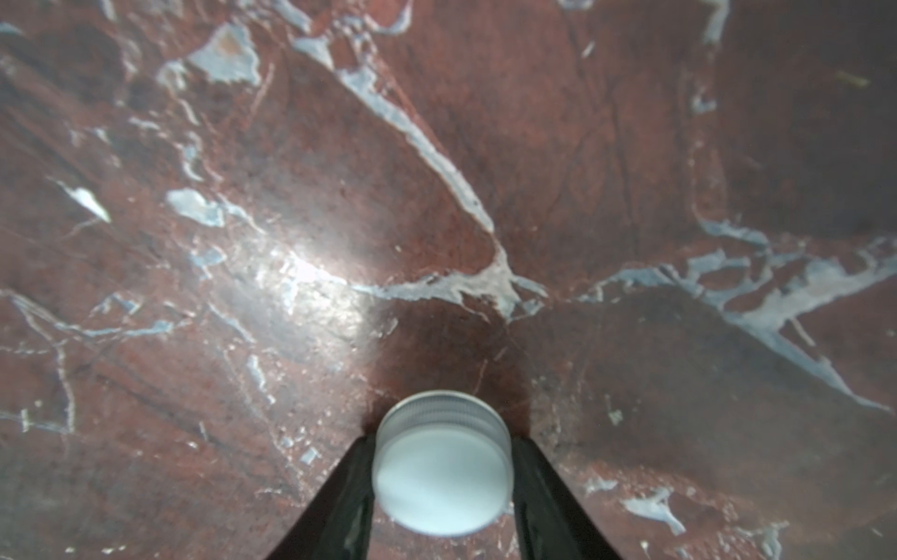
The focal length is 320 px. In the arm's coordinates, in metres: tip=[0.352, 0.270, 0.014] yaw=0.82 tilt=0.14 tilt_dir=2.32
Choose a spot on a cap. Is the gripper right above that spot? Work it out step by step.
Cap: pixel (443, 478)
Going straight down, the gripper lands at: (442, 455)
Gap right in the picture ≈ 0.000 m
Gap up in the picture ≈ 0.004 m
Picture right, in the arm's axes = (cos(yaw), sin(yaw)) = (cos(0.82), sin(0.82)) = (0.682, 0.731)
Picture up, in the arm's axes = (-sin(yaw), cos(yaw)) = (-0.731, 0.682)
Move = gap right · picture right + gap up · picture up = 0.000 · (0.682, 0.731) + 0.004 · (-0.731, 0.682) = (-0.003, 0.003) m
New position = tip + move = (0.352, 0.270) + (-0.003, 0.003) = (0.349, 0.273) m
Length of the move = √((-0.003)² + 0.003²) = 0.004 m
Lined up (within 0.02 m)? 0.004 < 0.02, so yes
